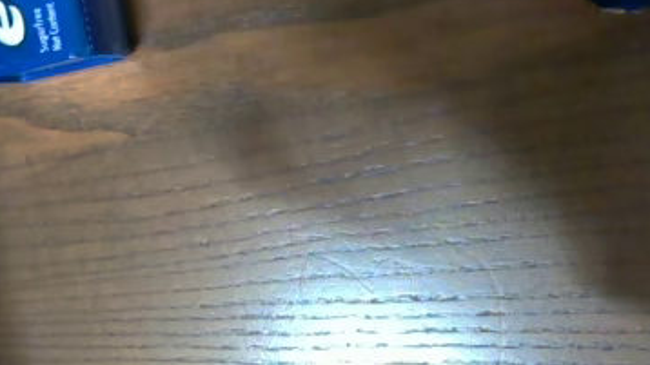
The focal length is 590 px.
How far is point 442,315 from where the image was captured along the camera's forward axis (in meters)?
0.134

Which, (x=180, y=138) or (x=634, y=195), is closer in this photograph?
(x=634, y=195)

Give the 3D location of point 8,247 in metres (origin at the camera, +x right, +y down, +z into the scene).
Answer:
(-0.096, 0.020, 0.168)

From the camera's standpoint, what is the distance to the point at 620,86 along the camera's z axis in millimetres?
118

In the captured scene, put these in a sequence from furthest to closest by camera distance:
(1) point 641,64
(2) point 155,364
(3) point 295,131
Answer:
(2) point 155,364
(3) point 295,131
(1) point 641,64

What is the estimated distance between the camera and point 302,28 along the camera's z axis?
0.133m

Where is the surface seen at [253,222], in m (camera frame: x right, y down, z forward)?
(-0.018, 0.010, 0.143)

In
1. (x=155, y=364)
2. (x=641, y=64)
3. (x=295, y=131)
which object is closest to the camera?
(x=641, y=64)

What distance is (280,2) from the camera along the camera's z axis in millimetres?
134

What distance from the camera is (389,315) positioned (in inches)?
5.41

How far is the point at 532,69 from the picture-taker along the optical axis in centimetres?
12.2

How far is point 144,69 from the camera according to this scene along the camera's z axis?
0.477 ft

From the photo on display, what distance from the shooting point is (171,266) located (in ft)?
0.498

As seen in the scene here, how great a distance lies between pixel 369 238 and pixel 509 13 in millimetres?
54

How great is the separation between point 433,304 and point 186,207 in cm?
6.5

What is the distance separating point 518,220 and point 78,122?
0.366 ft

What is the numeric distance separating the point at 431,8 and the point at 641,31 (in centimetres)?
3.8

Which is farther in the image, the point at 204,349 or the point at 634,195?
the point at 204,349

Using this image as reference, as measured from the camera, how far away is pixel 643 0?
0.328ft

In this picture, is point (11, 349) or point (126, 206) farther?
point (11, 349)

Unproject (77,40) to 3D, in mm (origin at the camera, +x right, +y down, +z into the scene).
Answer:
(-55, -31, 127)

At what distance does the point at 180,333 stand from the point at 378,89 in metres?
0.082

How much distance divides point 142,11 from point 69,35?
0.022m
